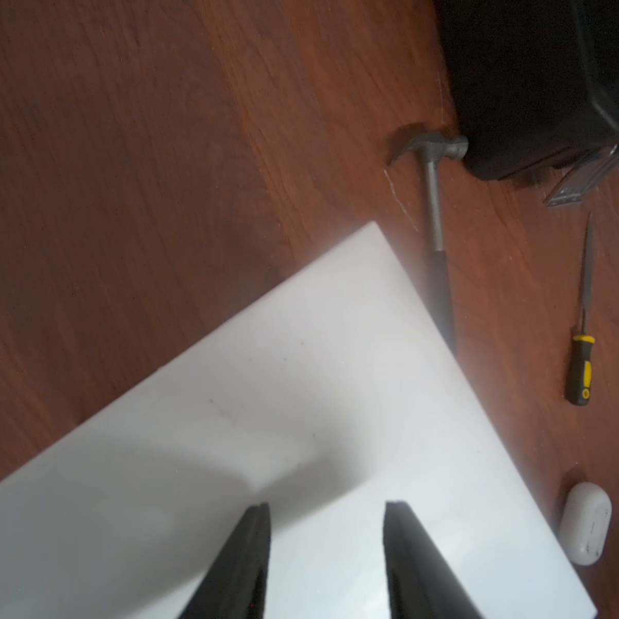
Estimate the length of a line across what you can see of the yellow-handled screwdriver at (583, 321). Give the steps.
Real size ~ 17.1 cm
Opposite edges: (577, 405), (591, 213)
Size in pixels = sqrt((591 - 577)**2 + (405 - 213)**2) = 193 px
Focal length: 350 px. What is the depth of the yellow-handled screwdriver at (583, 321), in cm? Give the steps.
Depth = focal length * real size / size in pixels = 350 * 17.1 / 193 = 31.0 cm
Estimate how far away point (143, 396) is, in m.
0.09
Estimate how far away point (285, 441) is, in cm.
10.1
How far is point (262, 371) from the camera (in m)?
0.10
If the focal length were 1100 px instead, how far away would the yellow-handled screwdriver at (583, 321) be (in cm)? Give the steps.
Depth = focal length * real size / size in pixels = 1100 * 17.1 / 193 = 97.5 cm
